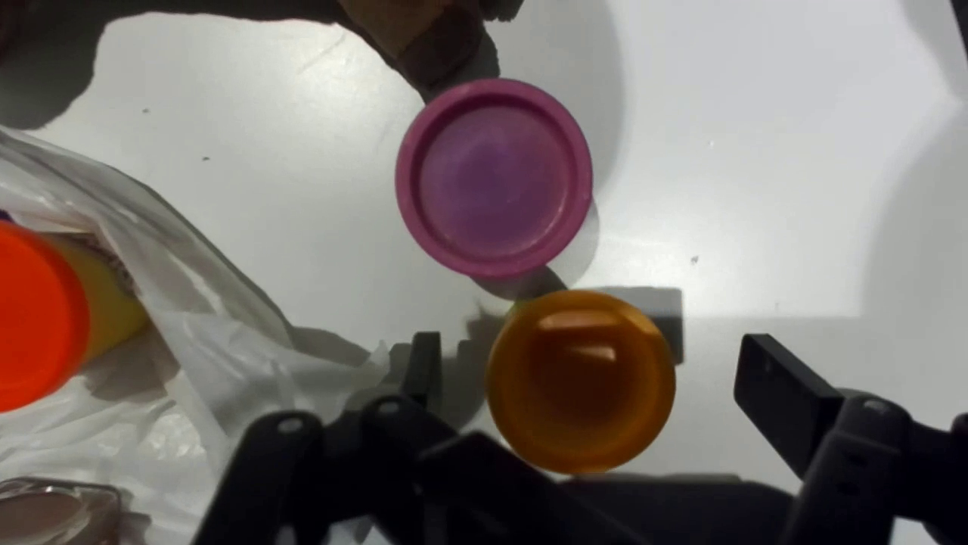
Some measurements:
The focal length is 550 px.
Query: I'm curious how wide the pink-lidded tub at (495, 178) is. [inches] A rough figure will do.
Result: Looks like 2 inches.
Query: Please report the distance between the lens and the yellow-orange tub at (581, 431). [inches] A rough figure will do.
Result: Close to 6 inches.
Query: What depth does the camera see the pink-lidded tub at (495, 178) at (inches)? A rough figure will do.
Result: Roughly 6 inches from the viewpoint.
